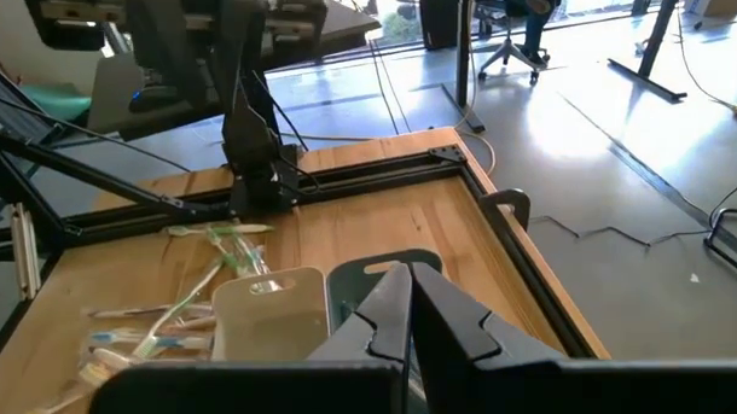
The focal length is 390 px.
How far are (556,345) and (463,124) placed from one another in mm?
2197

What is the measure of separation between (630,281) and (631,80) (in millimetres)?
1956

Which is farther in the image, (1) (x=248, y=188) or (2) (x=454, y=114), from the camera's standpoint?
(2) (x=454, y=114)

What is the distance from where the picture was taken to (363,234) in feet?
2.09

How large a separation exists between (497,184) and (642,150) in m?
0.86

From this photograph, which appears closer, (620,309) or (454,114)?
(620,309)

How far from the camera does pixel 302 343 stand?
0.49 meters

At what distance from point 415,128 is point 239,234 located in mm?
2006

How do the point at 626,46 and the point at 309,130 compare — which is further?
the point at 626,46

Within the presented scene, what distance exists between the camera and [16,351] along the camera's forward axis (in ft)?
1.74

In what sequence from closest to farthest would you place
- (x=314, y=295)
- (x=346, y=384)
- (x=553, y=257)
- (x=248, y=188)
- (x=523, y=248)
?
(x=346, y=384)
(x=314, y=295)
(x=523, y=248)
(x=248, y=188)
(x=553, y=257)

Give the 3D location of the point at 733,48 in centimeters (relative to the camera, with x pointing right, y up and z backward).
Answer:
(277.3, 120.2, -287.9)

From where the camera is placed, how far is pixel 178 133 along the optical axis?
9.123 ft

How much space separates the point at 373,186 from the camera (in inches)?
28.31

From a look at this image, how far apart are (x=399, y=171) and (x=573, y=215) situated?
4.511 feet

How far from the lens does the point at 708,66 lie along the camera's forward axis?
2708mm

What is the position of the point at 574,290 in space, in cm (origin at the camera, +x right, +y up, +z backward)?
(79.5, -32.2, -147.7)

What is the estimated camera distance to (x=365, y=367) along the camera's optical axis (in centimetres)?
3.4

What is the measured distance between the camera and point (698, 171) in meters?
1.91

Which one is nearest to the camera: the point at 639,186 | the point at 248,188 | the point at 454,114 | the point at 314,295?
the point at 314,295

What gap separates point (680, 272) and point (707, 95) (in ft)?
5.48

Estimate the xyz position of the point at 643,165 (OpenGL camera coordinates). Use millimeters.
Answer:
(1443, 216, -1999)

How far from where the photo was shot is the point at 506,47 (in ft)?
9.84
